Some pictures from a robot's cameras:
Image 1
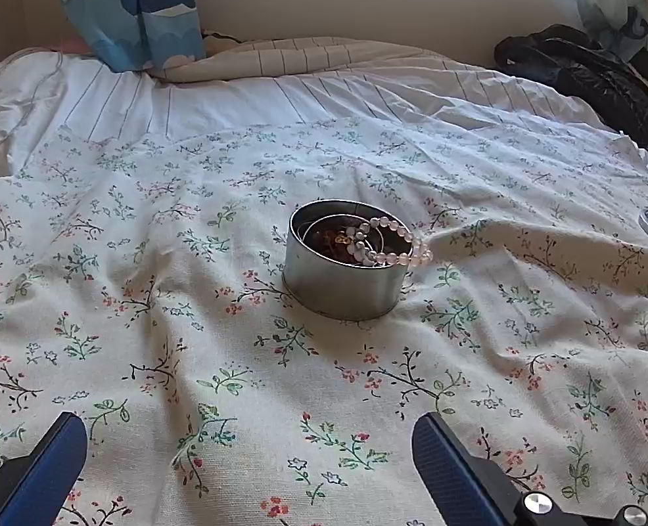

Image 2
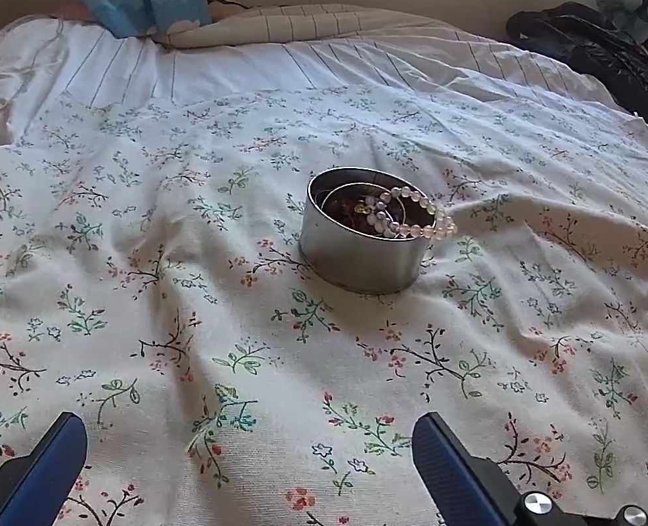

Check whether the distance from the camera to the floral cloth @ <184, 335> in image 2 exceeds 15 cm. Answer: Yes
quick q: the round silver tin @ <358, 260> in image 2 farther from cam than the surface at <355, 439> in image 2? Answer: Yes
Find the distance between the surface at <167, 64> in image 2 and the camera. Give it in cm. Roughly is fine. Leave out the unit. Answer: 73
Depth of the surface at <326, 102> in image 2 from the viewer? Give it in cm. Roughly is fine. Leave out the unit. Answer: 58
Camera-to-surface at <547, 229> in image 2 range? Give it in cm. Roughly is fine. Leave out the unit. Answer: 34
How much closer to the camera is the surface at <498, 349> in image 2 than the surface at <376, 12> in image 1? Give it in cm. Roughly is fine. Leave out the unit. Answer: 79
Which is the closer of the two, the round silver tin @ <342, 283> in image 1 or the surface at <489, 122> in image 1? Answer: round silver tin @ <342, 283> in image 1
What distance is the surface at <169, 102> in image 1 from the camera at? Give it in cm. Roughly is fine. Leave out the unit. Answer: 77
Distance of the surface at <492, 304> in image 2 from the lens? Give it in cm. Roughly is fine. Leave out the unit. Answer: 28
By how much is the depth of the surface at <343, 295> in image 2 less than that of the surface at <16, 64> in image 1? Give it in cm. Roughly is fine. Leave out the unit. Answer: 32
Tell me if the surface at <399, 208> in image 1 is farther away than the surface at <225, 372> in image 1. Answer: Yes
